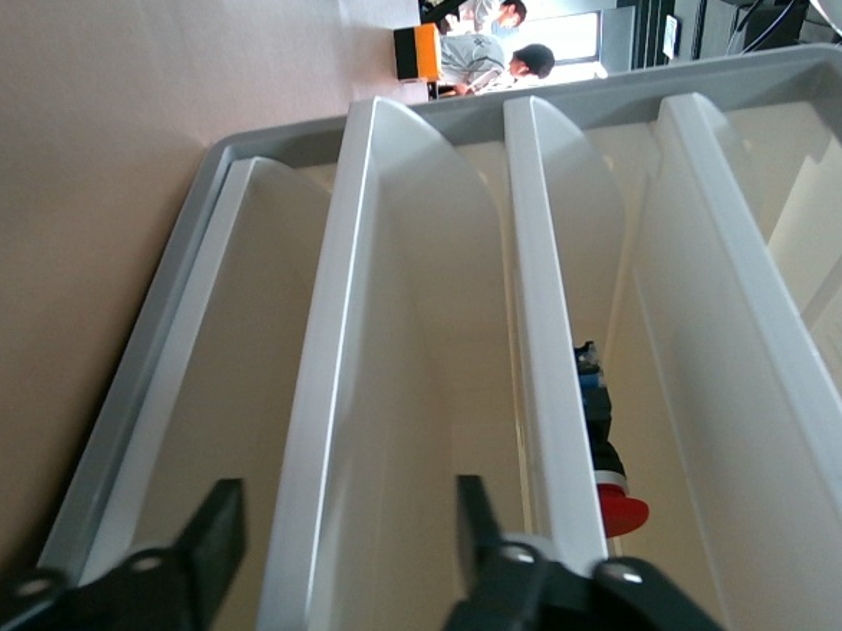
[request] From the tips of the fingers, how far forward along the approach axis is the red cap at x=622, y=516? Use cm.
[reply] 4.3 cm
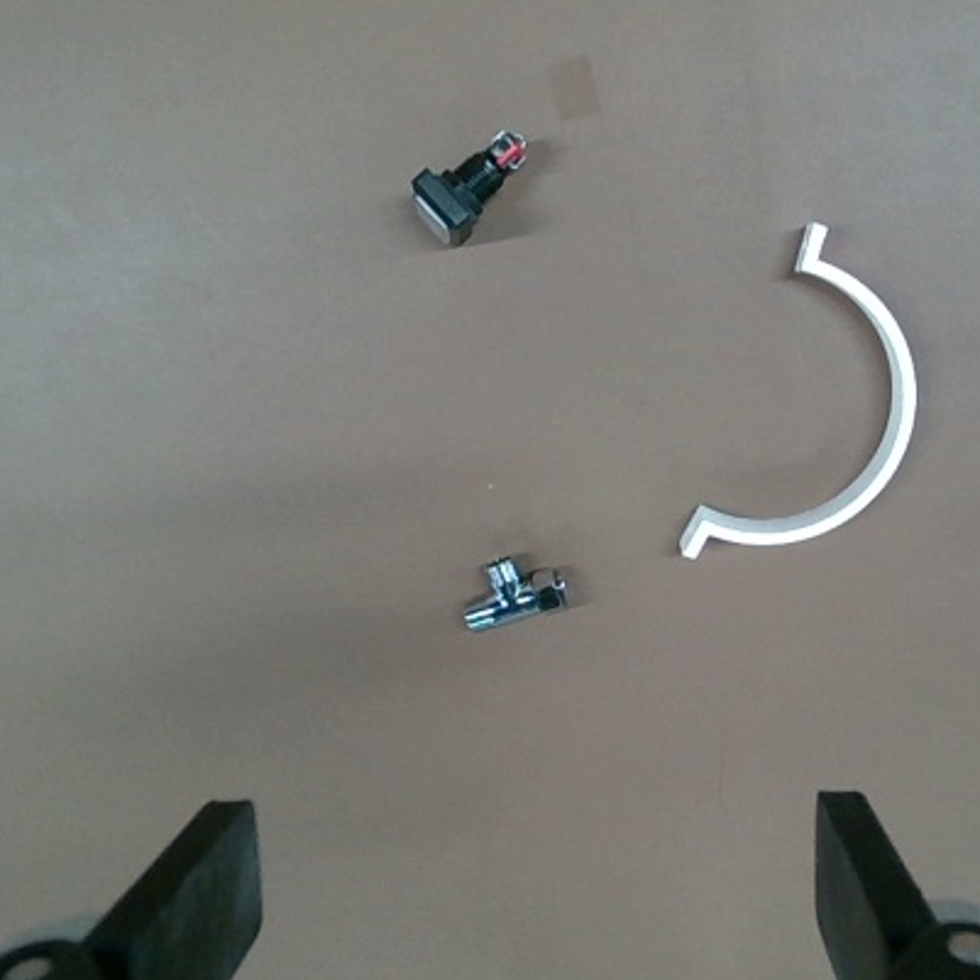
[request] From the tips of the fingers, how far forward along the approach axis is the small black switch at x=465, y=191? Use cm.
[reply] 33.0 cm
